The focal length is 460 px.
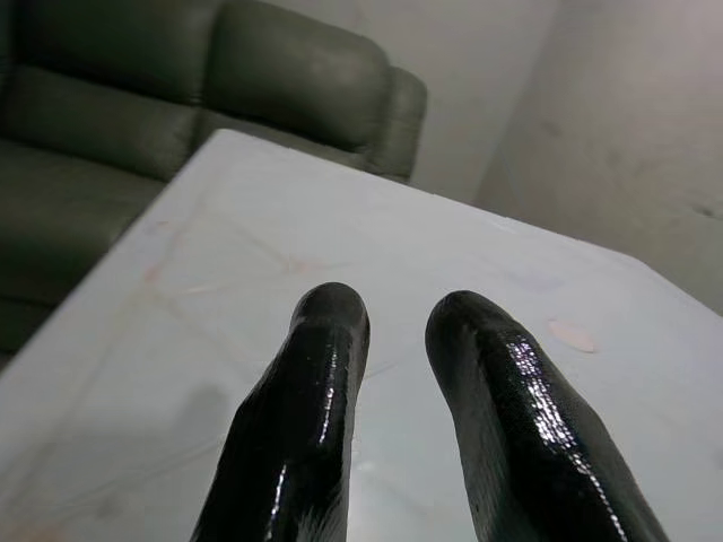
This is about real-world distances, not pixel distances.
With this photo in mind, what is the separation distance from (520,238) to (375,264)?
0.35m

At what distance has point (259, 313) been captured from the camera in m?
0.28

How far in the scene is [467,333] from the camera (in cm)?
8.2

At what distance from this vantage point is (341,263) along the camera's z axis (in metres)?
0.39

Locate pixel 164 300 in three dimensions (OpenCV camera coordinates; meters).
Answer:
(-0.116, 0.018, 0.262)

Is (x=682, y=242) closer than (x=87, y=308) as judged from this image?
No

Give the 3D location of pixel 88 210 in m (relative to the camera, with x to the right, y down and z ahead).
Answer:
(-0.546, -0.115, 0.893)

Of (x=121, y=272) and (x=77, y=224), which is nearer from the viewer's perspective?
(x=121, y=272)

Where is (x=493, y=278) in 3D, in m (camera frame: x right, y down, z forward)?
(0.132, 0.009, 0.482)

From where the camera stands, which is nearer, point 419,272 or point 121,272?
point 121,272

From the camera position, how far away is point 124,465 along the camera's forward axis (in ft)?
0.55

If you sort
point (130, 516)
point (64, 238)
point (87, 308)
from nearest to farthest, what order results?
point (130, 516) < point (87, 308) < point (64, 238)

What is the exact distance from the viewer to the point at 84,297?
0.793ft

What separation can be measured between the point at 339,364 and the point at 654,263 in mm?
1036

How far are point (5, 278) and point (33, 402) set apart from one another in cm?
84.1

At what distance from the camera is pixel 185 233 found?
1.125 feet

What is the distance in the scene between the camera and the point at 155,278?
11.01 inches

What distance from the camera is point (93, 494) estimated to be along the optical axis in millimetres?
156

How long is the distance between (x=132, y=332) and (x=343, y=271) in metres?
0.18

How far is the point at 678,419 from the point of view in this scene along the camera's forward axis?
345 mm

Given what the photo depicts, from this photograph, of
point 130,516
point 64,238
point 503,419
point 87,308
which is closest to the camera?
point 503,419
